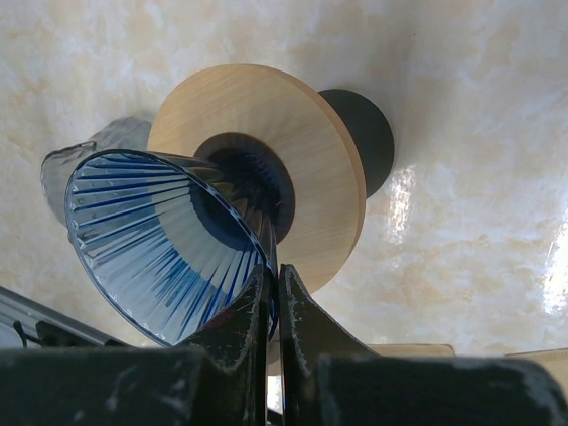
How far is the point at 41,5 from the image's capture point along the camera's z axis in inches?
16.06

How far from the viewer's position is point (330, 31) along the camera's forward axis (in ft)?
0.942

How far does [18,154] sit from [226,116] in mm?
470

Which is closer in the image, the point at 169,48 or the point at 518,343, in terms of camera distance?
the point at 518,343

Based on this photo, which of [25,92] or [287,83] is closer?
[287,83]

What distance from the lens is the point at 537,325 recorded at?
0.948 feet

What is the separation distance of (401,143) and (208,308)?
18.9 centimetres

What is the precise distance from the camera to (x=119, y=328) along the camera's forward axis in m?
0.546

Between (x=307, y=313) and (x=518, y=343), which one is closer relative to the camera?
(x=307, y=313)

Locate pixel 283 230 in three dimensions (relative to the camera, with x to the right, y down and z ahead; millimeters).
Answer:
(0, 8, 185)

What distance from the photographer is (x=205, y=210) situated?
0.190 metres

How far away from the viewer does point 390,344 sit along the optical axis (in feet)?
1.159

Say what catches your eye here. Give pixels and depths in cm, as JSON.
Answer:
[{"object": "blue ribbed dripper", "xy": [161, 245], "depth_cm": 18.4}, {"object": "round wooden stand", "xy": [307, 164], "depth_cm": 17.0}]

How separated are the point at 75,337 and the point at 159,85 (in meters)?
0.438

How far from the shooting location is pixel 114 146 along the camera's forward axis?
13.71 inches

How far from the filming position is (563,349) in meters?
0.286

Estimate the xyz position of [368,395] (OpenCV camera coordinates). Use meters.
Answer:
(0.007, 0.015, 0.031)

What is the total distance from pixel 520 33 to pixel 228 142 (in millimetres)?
194
